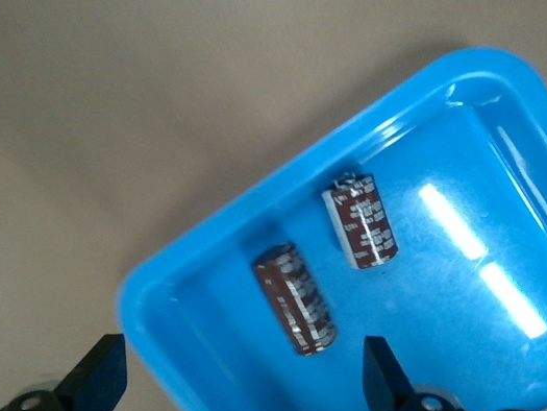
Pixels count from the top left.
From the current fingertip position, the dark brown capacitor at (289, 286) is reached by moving 0.8 in right, 0.5 in up and 2.3 in forward.
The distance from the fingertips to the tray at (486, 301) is 6.3 in.
